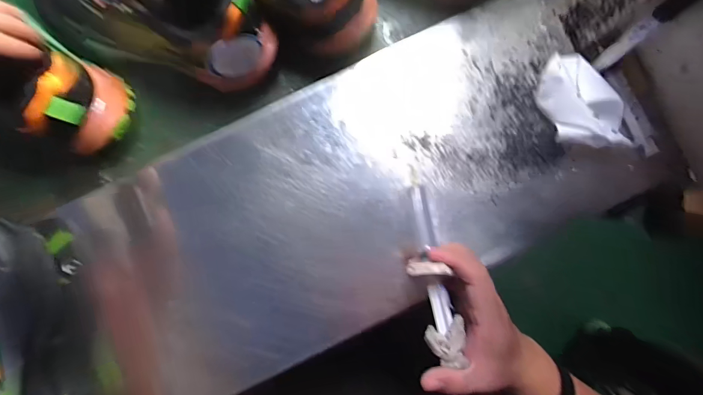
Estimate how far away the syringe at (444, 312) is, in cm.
32.6
